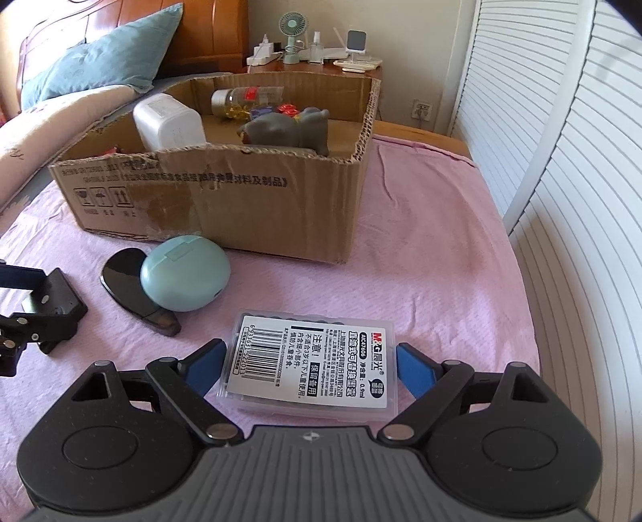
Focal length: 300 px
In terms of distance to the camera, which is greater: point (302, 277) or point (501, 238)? point (501, 238)
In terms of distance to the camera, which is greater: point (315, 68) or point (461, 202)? point (315, 68)
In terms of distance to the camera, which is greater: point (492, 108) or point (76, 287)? point (492, 108)
